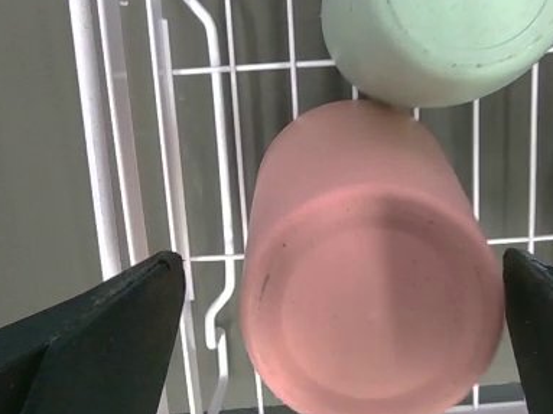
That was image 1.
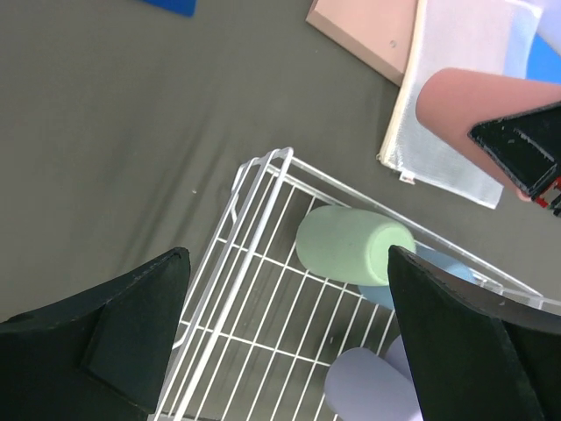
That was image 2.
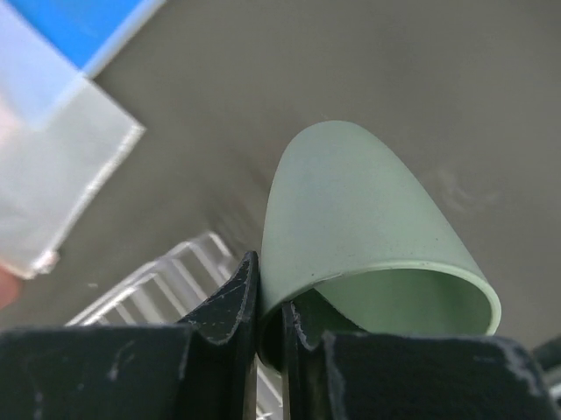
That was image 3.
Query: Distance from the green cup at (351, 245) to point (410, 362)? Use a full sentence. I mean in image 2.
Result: From point (410, 362) to the green cup at (351, 245) it is 0.163 metres.
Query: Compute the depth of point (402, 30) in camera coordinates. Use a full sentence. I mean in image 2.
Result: In camera coordinates, point (402, 30) has a depth of 0.434 metres.
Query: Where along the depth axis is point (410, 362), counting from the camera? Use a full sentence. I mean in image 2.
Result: From the lens, point (410, 362) is about 0.121 metres away.
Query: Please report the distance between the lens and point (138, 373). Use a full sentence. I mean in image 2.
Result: The distance from the camera to point (138, 373) is 0.101 metres.
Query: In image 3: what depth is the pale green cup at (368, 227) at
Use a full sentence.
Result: From where the picture was taken, the pale green cup at (368, 227) is about 0.102 metres away.
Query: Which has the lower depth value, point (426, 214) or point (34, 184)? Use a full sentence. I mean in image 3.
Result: Of the two, point (426, 214) and point (34, 184), the one nearest the camera is point (426, 214).
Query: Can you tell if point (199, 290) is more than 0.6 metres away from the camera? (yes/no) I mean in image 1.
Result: No
